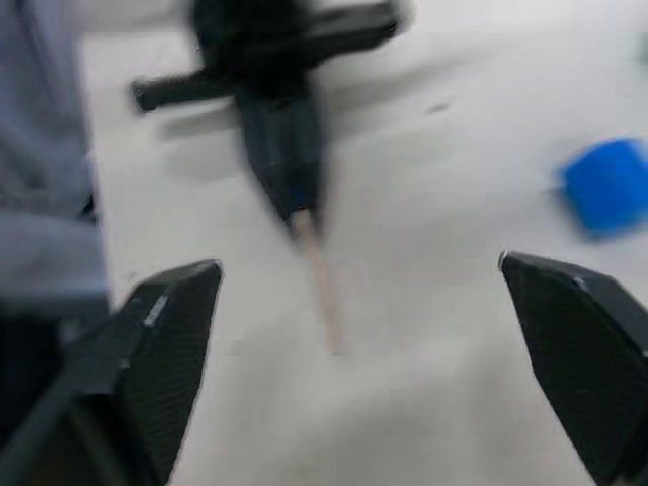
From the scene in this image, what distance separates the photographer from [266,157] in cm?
16.1

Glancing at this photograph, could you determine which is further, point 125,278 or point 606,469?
point 125,278

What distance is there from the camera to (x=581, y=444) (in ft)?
0.236

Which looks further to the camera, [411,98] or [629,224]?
[411,98]

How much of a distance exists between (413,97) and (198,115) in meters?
0.112

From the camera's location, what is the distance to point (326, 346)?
0.145 m

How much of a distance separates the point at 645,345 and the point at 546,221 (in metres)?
0.124

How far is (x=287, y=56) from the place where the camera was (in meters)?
0.161

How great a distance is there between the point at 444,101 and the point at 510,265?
0.135 meters

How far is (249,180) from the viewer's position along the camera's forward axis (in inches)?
7.35

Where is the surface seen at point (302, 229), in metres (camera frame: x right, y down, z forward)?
(-0.009, -0.004, 0.160)

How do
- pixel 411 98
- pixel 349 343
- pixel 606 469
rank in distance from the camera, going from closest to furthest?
1. pixel 606 469
2. pixel 349 343
3. pixel 411 98

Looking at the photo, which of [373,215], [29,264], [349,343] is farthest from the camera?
[29,264]

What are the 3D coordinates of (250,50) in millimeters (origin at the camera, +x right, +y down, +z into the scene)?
(-29, -75, 157)

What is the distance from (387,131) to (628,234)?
0.377 feet

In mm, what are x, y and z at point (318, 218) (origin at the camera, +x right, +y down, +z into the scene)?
(-2, -9, 165)

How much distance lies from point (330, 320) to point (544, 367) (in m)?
0.082

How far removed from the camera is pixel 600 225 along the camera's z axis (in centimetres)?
15.7

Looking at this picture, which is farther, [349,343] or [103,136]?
[103,136]

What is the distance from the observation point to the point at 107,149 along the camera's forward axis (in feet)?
0.655

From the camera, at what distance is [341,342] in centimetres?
14.6

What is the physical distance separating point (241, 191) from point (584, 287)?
145mm

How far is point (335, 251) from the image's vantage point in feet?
0.548
